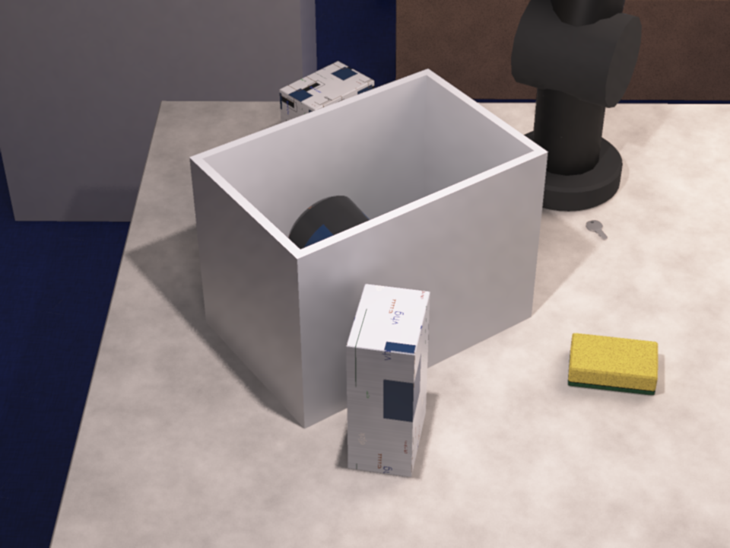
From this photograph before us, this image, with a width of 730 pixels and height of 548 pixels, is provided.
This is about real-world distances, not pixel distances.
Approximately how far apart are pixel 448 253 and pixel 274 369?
0.700ft

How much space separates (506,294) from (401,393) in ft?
0.821

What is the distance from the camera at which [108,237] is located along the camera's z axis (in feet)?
9.518

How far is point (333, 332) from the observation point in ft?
4.316

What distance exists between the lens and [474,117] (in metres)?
1.433

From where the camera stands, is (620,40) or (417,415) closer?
(417,415)

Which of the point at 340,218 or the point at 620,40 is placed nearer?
the point at 340,218

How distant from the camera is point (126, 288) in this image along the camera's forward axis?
154.2 centimetres

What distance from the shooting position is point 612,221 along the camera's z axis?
1638mm

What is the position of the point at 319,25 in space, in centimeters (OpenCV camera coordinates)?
(-12.1, -66.4, 361.9)

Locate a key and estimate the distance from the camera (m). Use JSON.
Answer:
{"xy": [596, 228], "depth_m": 1.622}

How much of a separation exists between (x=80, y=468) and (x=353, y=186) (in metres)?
0.431

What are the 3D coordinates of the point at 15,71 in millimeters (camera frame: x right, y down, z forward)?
(-699, -404, 2706)

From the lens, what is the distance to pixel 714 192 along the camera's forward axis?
1685mm

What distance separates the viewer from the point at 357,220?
140.2cm

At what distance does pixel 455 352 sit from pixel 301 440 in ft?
0.670

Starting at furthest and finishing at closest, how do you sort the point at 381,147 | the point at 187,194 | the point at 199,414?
the point at 187,194, the point at 381,147, the point at 199,414

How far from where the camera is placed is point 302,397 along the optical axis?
1344 mm
